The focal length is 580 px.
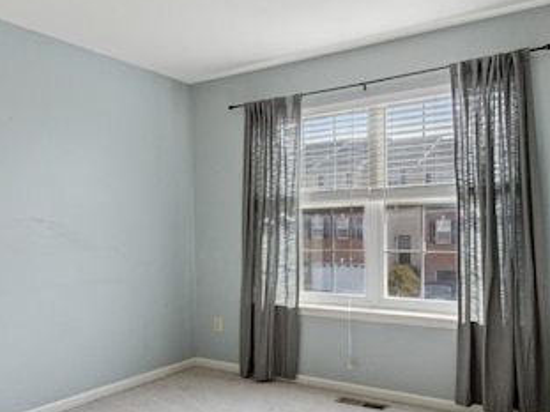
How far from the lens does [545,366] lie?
3204mm

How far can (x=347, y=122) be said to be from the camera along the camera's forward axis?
3967mm

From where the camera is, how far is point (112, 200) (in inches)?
152

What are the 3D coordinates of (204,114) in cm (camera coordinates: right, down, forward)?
(-57, -73, 456)

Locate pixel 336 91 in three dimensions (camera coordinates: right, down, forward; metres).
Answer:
(0.41, -0.78, 3.96)

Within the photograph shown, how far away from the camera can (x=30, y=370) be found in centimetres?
327

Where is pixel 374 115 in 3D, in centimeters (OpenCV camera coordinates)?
(64, -59, 386)

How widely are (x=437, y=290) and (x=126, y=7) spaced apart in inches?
97.4

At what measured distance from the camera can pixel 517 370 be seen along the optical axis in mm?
3243

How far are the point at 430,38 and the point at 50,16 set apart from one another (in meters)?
2.26

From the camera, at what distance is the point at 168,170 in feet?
14.4

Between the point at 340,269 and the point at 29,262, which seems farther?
the point at 340,269

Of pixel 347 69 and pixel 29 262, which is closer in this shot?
pixel 29 262

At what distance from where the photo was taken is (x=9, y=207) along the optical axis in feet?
10.4

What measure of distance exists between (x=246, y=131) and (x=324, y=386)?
189cm

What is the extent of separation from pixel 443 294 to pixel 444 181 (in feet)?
2.27

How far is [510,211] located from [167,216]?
2.37 meters

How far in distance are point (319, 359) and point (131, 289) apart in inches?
55.1

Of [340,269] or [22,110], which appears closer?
[22,110]

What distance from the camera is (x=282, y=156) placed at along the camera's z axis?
161 inches

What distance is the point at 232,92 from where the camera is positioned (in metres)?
4.42
